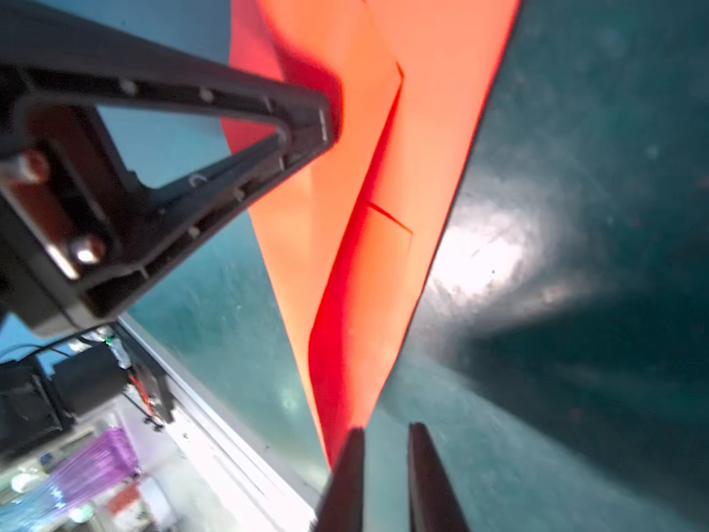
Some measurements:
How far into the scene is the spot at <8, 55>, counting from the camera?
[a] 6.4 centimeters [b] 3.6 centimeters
a
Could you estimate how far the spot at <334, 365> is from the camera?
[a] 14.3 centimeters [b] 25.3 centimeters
a
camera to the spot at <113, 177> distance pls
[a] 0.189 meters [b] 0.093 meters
b
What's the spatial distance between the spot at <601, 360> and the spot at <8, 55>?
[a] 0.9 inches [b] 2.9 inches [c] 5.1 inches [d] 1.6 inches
c
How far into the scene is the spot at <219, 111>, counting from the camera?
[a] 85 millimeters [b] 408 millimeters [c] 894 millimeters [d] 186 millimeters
a
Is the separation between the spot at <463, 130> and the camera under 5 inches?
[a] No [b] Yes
b
